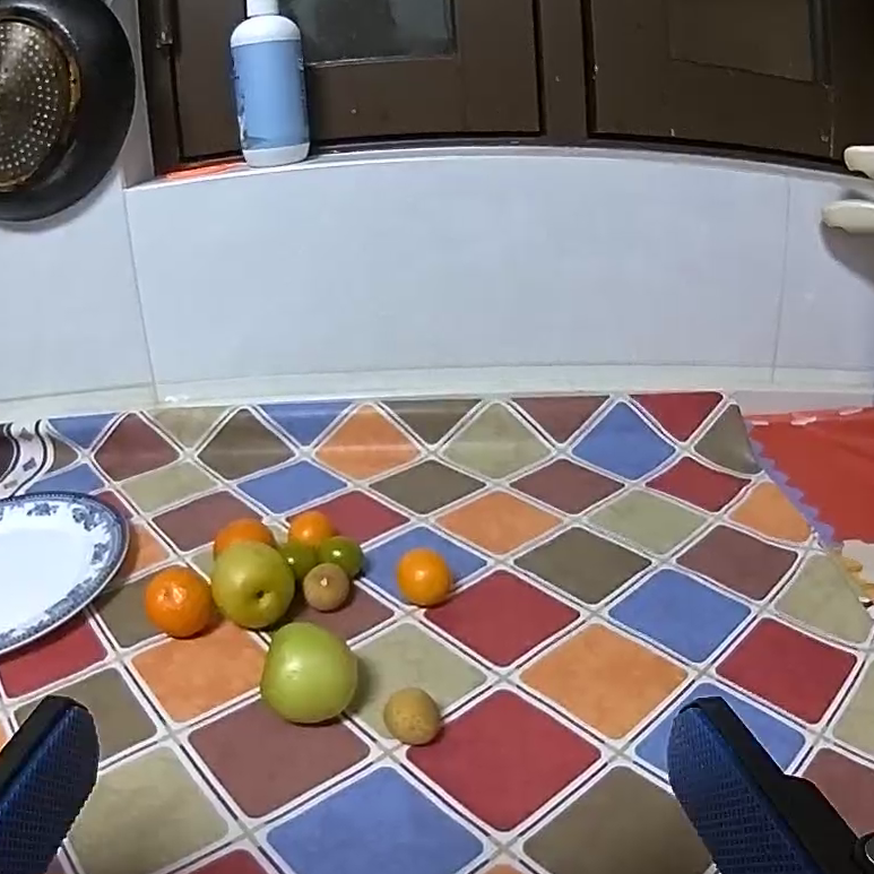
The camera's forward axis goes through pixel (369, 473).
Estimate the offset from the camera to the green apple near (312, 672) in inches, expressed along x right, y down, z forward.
(-1.3, 3.3, 12.5)
